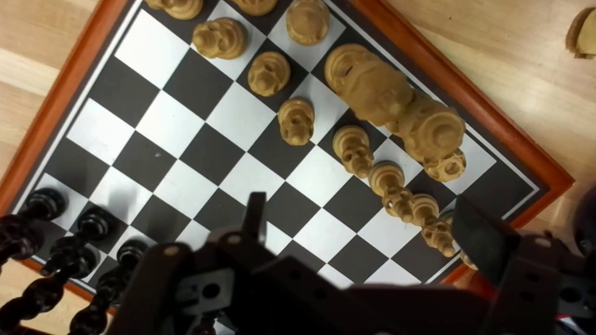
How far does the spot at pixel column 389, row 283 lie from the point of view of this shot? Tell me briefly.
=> 31.2 centimeters, roughly.
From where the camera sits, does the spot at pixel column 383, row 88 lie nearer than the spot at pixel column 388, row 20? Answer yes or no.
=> yes
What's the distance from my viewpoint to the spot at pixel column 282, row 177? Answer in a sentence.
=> It's about 28.1 centimeters away.
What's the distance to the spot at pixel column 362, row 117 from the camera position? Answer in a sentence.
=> It's roughly 15.7 centimeters from the lens.
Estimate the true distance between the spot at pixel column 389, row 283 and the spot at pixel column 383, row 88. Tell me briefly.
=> Best guess: 22.0 centimeters.
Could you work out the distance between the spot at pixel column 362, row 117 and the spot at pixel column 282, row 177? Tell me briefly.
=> Roughly 13.5 centimeters in a straight line.
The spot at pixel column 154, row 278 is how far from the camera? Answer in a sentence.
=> I'd estimate 9.4 centimeters.
